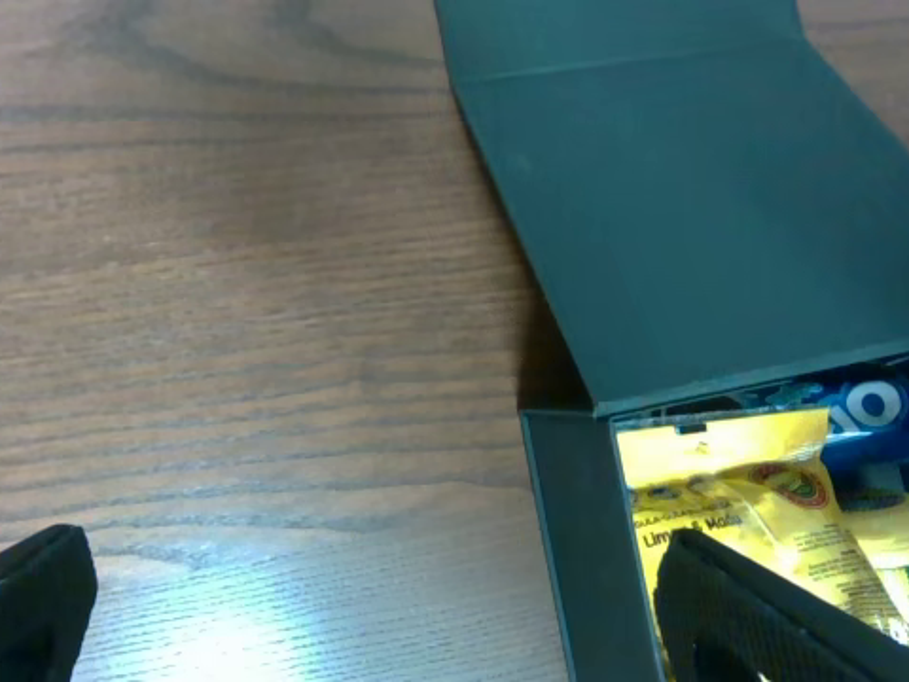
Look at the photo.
hand lateral shift for the yellow packet near 730,482:
5.8 inches to the right
hand lateral shift for the lid near 747,237:
6.2 inches to the right
end effector to the lid near 747,237 axial:
7.0 inches
